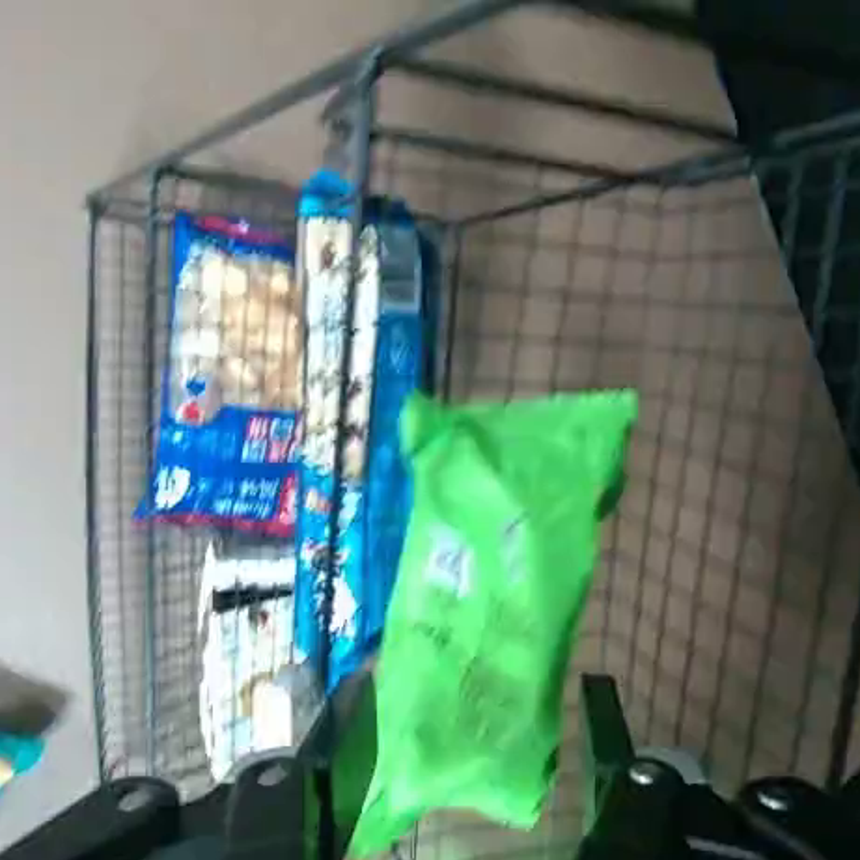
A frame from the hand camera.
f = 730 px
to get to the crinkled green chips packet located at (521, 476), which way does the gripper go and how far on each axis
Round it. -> That's 1 centimetre to the right, 4 centimetres up and 5 centimetres forward.
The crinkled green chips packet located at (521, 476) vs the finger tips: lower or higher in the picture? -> The crinkled green chips packet located at (521, 476) is higher in the picture.
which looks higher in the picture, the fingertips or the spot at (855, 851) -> The fingertips are higher in the picture.
